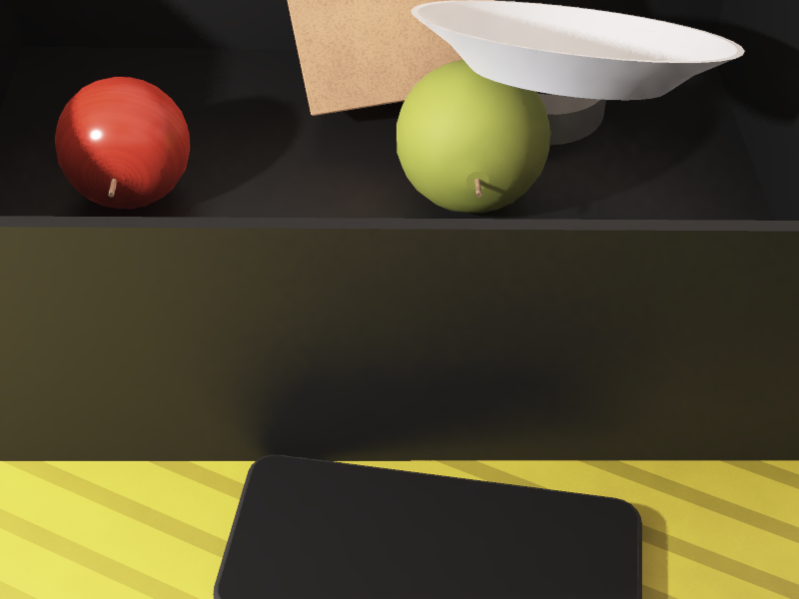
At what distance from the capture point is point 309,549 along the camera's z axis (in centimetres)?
44.8

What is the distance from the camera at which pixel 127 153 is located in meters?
0.553

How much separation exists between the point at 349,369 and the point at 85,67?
31.5cm

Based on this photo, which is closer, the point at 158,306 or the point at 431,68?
the point at 158,306

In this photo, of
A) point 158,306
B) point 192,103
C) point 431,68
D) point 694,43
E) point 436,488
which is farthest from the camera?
point 192,103

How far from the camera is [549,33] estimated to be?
58.6 cm

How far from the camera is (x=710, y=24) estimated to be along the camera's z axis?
2.275 feet

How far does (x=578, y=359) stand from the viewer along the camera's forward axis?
0.451 meters

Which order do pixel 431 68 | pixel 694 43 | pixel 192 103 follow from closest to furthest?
pixel 694 43, pixel 431 68, pixel 192 103

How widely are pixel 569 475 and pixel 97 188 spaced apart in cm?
24.9

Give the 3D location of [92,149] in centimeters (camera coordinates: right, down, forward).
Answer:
(-13.7, -6.7, 55.2)

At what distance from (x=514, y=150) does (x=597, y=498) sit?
167 mm

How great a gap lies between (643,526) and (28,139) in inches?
14.41

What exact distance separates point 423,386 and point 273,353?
5.8 centimetres

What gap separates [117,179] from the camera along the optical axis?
1.834 ft

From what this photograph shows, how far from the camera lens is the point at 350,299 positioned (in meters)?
0.428

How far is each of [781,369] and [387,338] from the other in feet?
0.482

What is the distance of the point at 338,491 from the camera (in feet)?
1.533

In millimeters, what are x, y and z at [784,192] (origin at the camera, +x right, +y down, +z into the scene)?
(182, -51, 585)

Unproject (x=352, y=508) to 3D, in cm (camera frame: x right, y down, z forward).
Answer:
(-1.8, 7.8, 46.2)

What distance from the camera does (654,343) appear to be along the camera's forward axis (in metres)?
0.446

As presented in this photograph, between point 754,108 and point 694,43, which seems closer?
point 694,43

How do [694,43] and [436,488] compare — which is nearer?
[436,488]
